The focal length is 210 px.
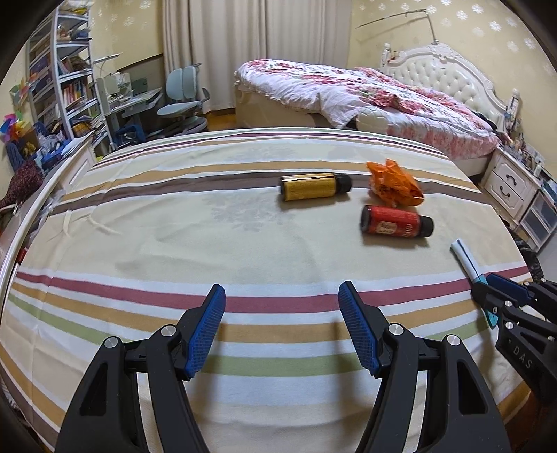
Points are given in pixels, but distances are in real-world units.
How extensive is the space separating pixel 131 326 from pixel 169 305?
0.036m

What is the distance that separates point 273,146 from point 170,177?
15.1 cm

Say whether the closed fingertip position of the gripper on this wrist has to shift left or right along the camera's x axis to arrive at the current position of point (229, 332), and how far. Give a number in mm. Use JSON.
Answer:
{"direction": "left", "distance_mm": 32}

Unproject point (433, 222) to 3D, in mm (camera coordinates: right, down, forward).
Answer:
(139, -11, 160)

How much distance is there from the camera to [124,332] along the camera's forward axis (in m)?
0.111

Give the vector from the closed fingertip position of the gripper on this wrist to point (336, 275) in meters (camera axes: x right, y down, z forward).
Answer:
(0.040, -0.005, 0.018)

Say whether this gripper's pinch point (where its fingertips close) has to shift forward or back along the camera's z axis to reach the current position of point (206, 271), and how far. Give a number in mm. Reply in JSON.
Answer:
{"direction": "forward", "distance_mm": 20}

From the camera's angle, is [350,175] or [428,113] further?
[428,113]

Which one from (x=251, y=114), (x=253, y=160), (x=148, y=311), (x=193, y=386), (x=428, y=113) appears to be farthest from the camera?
(x=251, y=114)

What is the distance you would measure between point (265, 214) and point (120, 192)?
0.695ft

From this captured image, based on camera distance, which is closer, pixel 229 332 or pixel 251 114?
pixel 229 332

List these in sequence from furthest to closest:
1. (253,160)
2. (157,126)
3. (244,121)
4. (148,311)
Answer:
(157,126) → (244,121) → (253,160) → (148,311)

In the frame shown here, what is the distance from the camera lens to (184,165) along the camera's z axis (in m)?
0.262

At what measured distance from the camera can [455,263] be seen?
5.90 inches

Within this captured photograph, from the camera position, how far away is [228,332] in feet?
0.394

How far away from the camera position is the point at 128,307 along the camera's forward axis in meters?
0.125

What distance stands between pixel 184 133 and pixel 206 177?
207.5 cm

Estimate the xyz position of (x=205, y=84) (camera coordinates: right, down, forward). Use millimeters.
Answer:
(-924, -1831, 2015)

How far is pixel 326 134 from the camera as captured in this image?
1.089 ft

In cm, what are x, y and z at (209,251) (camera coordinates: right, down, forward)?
(-5.7, 1.3, 16.4)

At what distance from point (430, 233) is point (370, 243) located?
6.2 cm

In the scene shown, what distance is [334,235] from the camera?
174mm

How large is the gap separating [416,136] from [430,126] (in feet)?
0.340

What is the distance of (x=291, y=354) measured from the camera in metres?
0.111

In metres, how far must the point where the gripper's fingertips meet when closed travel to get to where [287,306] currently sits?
0.013

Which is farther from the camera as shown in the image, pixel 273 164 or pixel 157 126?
pixel 157 126

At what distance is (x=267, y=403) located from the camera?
0.090m
